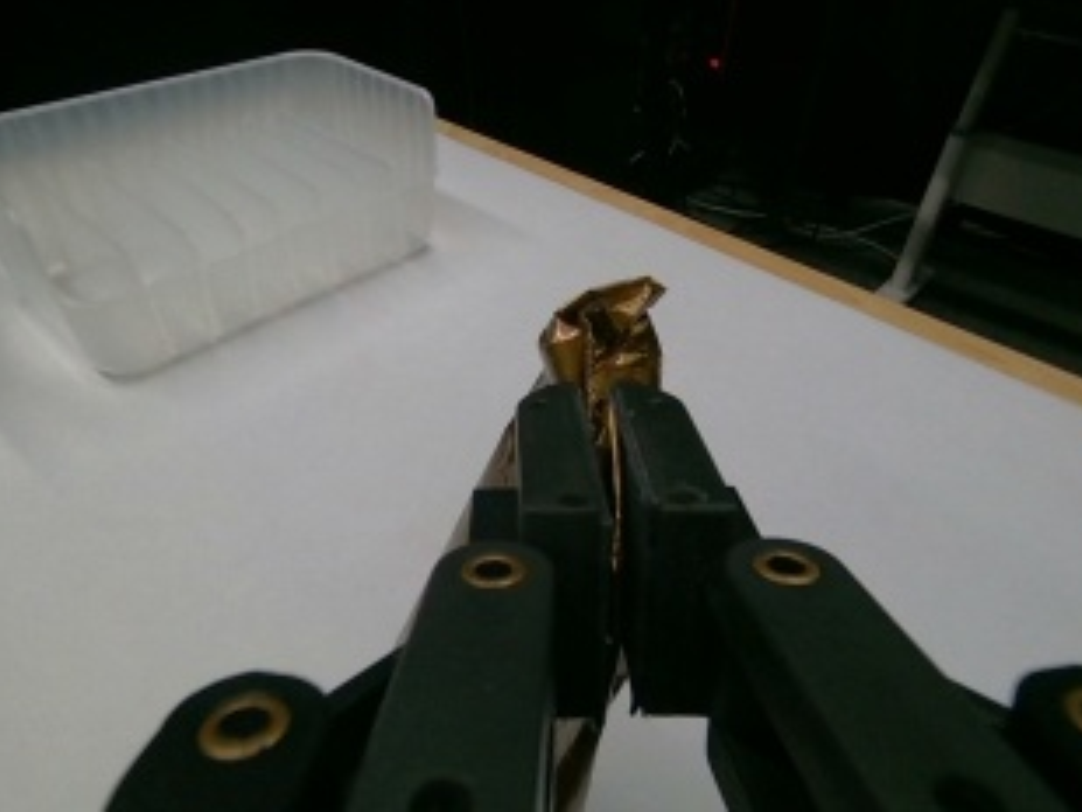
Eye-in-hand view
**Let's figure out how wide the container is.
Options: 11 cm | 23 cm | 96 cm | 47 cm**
23 cm

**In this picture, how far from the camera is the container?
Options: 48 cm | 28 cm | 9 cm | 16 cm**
48 cm

